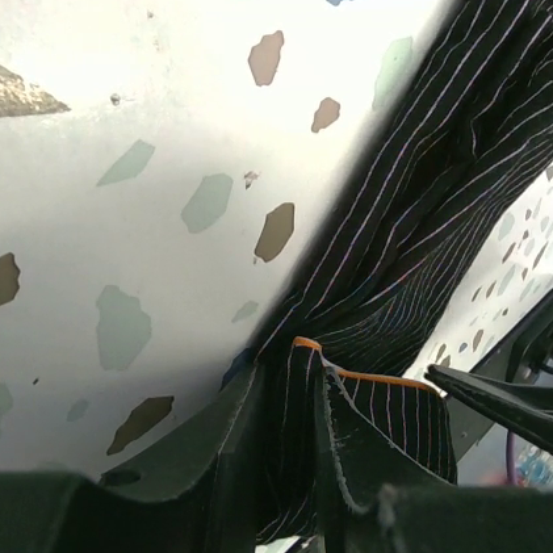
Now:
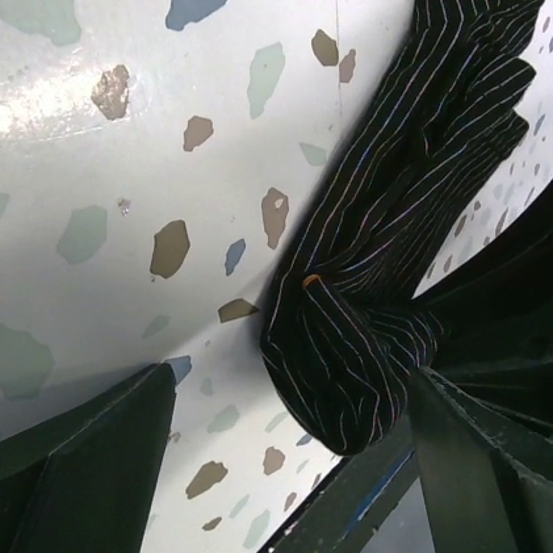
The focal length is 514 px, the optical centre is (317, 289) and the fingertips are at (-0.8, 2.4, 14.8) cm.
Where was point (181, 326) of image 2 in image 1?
[265, 315]
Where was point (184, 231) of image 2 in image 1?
[292, 215]
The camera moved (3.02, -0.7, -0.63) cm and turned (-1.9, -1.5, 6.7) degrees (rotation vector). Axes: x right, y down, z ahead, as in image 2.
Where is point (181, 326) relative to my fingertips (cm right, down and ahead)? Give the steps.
Same point in image 1: (265, 315)
Lens distortion: small
With the camera's turn undone = (265, 315) rotated by (1.9, 1.5, -6.7) degrees = (281, 303)
Parallax in x = 281 - 181 = 100 px
Pixels from centre = 281 - 317 = -36 px
Depth = (focal length * move right - pixels from centre * move ahead) / parallax = (514 * 3.02 - (-36) * (-0.63)) / 100 = (1552.28 - 22.68) / 100 = 1529.6 / 100 = 15.3 cm
Right of the camera = (x - centre x) * depth / focal length = (181 - 317) * 15.3 / 514 = -4.0 cm
Down from the camera = (y - centre y) * depth / focal length = (326 - 289) * 15.3 / 514 = 1.1 cm
From the fingertips = (right, down, depth) - fingertips = (-4.0, 1.1, 15.3) - (-0.8, 2.4, 14.8) = (-3.2, -1.3, 0.5) cm
Between the fingers? maybe
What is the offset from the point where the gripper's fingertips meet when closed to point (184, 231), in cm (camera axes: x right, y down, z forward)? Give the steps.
Same point in image 1: (292, 215)
Lens distortion: small
With the camera's turn undone = (292, 215) rotated by (1.9, 1.5, -6.7) degrees = (296, 200)
Parallax in x = 296 - 184 = 112 px
Pixels from centre = 296 - 317 = -21 px
Depth = (focal length * move right - pixels from centre * move ahead) / parallax = (514 * 3.02 - (-21) * (-0.63)) / 112 = (1552.28 - 13.23) / 112 = 1539.05 / 112 = 13.7 cm
Right of the camera = (x - centre x) * depth / focal length = (184 - 317) * 13.7 / 514 = -3.5 cm
Down from the camera = (y - centre y) * depth / focal length = (231 - 289) * 13.7 / 514 = -1.5 cm
From the fingertips = (right, down, depth) - fingertips = (-3.5, -1.5, 13.7) - (-0.8, 2.4, 14.8) = (-2.7, -3.9, -1.1) cm
Between the fingers? no
